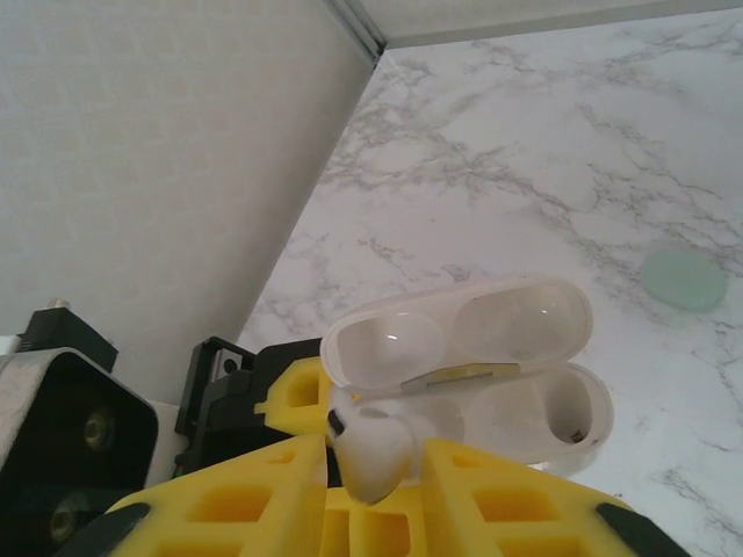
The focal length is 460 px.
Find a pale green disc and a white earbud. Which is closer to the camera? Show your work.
Pale green disc: pixel (685, 279), depth ≈ 38.0 cm
White earbud: pixel (369, 441), depth ≈ 8.6 cm
Compare the depths: 8.6 < 38.0
Answer: white earbud
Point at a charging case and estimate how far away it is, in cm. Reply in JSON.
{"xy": [499, 384], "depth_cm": 10.5}
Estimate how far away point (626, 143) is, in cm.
45.6
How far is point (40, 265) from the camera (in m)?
0.529
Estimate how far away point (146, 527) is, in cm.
5.8
